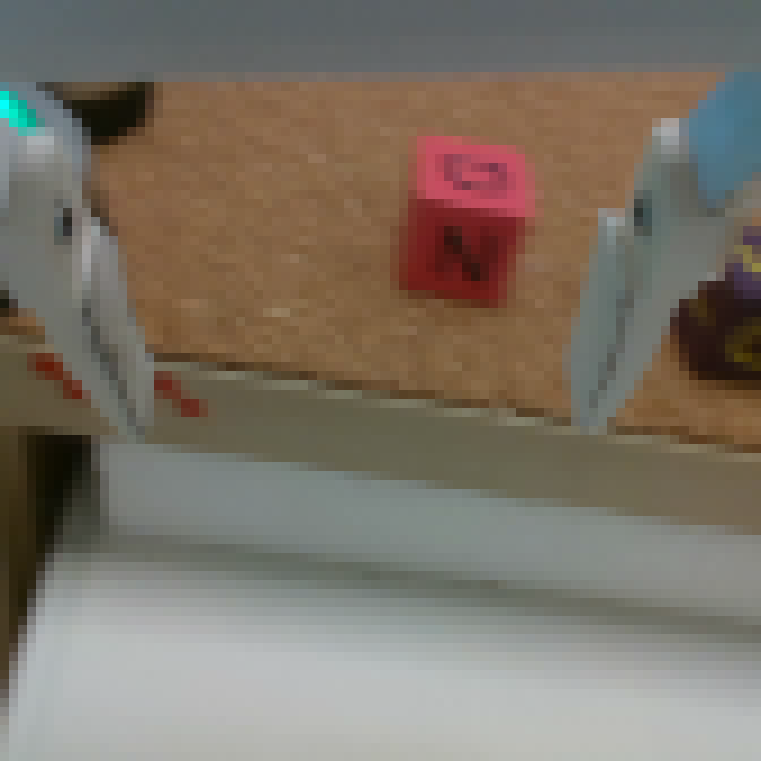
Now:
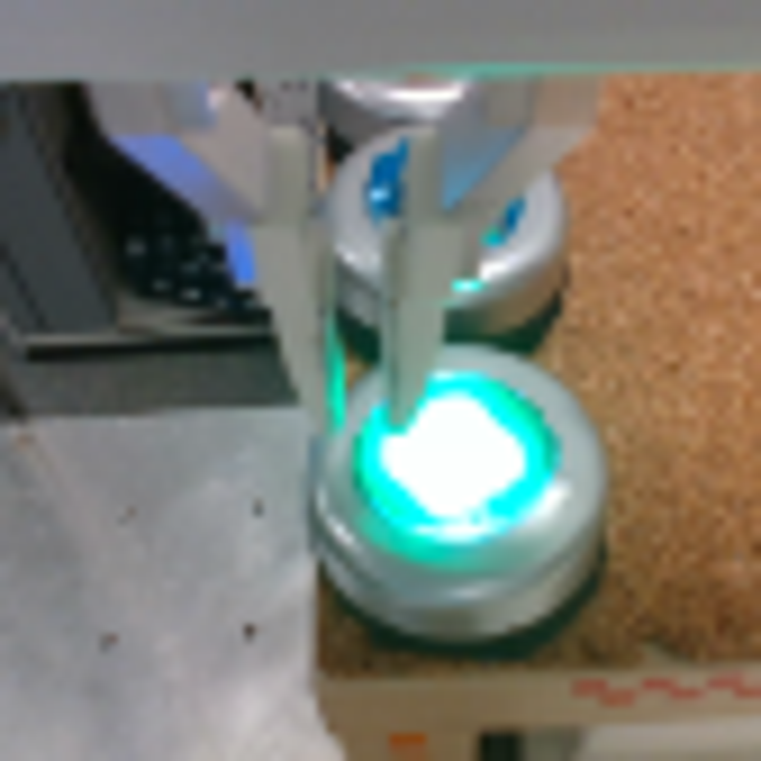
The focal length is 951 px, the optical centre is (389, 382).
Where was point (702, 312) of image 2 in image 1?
[265, 158]
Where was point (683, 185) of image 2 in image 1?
[298, 82]
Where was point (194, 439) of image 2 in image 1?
out of view
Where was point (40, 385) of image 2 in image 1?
out of view
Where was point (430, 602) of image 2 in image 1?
out of view
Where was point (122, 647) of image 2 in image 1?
out of view
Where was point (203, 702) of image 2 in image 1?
out of view
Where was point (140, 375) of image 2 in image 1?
out of view
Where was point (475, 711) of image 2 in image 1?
out of view
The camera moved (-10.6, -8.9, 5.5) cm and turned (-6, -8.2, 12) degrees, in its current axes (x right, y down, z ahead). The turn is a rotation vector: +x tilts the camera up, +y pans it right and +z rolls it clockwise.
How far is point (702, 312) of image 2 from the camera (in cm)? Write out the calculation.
Same point in image 1: (265, 158)
Lens distortion: small
Corrected for the turn = (265, 158) rotated by (6, 8.2, -12) degrees = (344, 71)
Shift in x = 344 - 702 = -358 px
Pixels from centre = 344 - 389 = -45 px
Depth = (focal length * move right - pixels from centre * move ahead) / shift = (951 * (-10.6) - (-45) * 5.5) / (-358) = (-10080.6 - (-247.5)) / (-358) = -9833.1 / (-358) = 27.5 cm
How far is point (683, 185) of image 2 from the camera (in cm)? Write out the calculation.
Same point in image 1: (298, 82)
Lens distortion: small
Corrected for the turn = (298, 82) rotated by (6, 8.2, -12) degrees = (360, -16)
Shift in x = 360 - 683 = -323 px
Pixels from centre = 360 - 389 = -29 px
Depth = (focal length * move right - pixels from centre * move ahead) / shift = (951 * (-10.6) - (-29) * 5.5) / (-323) = (-10080.6 - (-159.5)) / (-323) = -9921.1 / (-323) = 30.7 cm
